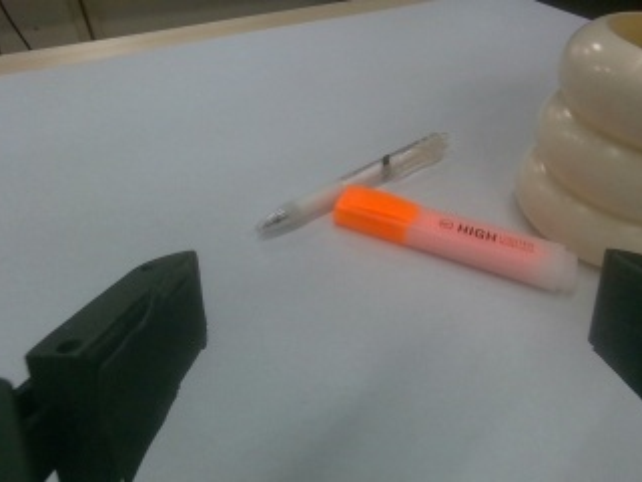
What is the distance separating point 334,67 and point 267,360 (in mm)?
282

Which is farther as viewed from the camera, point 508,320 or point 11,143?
point 11,143

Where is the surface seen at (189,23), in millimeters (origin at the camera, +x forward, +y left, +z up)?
(1520, 446, 744)

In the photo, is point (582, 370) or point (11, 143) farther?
point (11, 143)

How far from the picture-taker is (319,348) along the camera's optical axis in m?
0.180

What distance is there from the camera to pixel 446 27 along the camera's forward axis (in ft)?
1.508

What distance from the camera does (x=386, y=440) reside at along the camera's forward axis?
0.154 m

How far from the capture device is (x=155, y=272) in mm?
83

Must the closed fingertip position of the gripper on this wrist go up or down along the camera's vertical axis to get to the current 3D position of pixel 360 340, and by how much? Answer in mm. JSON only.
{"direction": "down", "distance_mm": 34}

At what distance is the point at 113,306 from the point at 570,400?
0.554ft

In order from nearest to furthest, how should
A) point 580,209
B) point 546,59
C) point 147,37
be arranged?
point 580,209 → point 546,59 → point 147,37

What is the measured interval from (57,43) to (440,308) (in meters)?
1.501

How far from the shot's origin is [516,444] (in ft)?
0.499

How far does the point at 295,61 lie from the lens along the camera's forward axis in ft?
1.245

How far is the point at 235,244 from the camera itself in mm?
221

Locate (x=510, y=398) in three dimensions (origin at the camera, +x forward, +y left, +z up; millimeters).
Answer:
(164, -74, -62)

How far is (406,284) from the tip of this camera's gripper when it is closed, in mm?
96

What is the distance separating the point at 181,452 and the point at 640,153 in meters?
0.211

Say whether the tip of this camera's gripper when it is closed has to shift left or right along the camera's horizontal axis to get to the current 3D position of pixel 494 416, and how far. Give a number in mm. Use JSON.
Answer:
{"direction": "right", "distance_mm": 47}

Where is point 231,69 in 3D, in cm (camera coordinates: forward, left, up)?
(36.3, 7.2, 14.1)

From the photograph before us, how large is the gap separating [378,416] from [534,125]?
0.261 m

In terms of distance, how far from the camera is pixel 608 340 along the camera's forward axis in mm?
76

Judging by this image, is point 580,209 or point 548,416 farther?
point 580,209

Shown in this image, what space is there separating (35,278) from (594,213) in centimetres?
25.8

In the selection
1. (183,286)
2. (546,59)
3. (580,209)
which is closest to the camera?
(183,286)

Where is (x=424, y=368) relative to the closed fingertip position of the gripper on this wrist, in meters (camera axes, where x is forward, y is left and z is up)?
(0.061, -0.023, -0.044)

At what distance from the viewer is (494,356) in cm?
17.7
